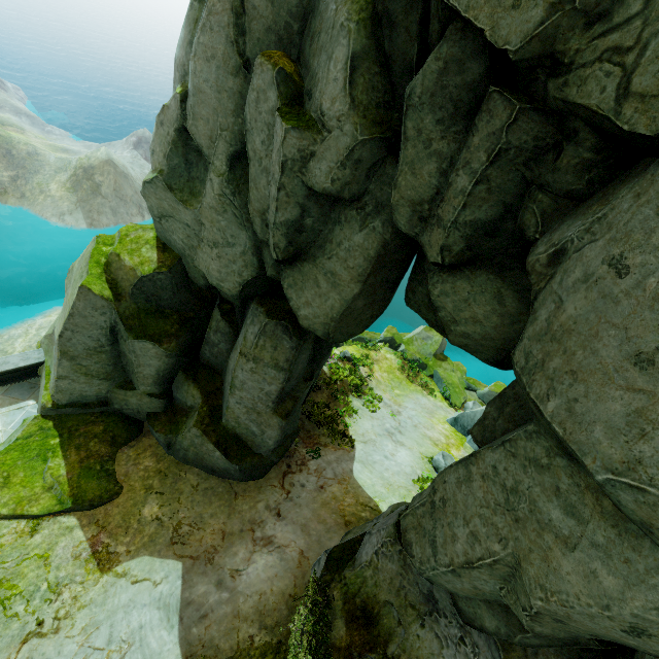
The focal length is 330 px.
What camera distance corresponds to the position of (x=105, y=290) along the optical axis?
10125 millimetres

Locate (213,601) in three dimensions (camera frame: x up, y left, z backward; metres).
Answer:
(-7.82, 3.33, -9.46)

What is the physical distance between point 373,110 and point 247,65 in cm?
312

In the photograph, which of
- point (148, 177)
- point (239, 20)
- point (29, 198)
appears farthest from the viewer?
point (29, 198)

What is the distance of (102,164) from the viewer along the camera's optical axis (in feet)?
120

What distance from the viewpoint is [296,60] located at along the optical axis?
5.91 meters

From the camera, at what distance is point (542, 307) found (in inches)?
134

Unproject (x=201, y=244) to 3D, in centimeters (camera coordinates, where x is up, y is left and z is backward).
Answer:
(232, 351, -902)

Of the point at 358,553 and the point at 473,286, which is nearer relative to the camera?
the point at 473,286

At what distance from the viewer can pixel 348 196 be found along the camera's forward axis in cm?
576

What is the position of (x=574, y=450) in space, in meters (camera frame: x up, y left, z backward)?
(-0.96, -1.94, -2.61)

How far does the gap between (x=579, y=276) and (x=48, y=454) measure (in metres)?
14.7

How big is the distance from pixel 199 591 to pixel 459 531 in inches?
354

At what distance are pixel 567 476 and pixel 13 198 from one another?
49420mm

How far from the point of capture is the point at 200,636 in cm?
898

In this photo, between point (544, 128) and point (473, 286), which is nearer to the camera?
point (544, 128)

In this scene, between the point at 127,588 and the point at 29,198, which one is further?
the point at 29,198

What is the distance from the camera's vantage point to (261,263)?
877 cm

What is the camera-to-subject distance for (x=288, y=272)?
786 cm

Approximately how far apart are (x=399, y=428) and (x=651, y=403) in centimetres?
1578

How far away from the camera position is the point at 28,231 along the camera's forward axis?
33656mm

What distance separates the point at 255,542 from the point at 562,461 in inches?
409

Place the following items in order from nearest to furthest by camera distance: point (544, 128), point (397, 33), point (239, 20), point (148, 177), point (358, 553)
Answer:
point (544, 128) → point (397, 33) → point (239, 20) → point (358, 553) → point (148, 177)
